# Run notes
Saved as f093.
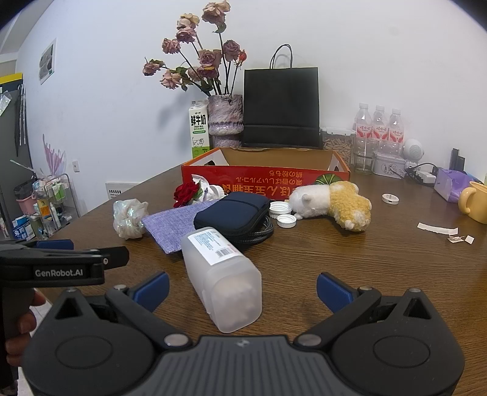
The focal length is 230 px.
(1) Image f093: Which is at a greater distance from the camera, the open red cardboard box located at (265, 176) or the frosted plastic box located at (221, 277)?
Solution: The open red cardboard box
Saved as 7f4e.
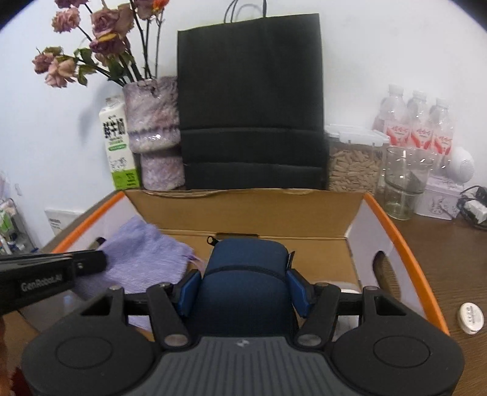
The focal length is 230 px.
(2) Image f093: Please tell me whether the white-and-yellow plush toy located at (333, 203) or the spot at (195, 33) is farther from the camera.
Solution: The spot at (195, 33)
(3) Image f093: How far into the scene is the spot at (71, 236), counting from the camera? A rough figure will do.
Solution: 35 centimeters
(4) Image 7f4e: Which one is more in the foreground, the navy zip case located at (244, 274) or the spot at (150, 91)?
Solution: The navy zip case located at (244, 274)
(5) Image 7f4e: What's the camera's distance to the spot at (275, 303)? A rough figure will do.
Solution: 11 centimeters
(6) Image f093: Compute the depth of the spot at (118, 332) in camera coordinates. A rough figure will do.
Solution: 5 centimeters
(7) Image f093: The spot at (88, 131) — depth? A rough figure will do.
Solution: 116 centimeters
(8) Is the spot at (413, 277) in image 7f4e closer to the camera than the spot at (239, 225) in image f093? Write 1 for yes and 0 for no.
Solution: 1
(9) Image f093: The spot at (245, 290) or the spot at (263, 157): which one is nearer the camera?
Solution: The spot at (245, 290)
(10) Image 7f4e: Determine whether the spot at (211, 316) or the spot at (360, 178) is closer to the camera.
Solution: The spot at (211, 316)
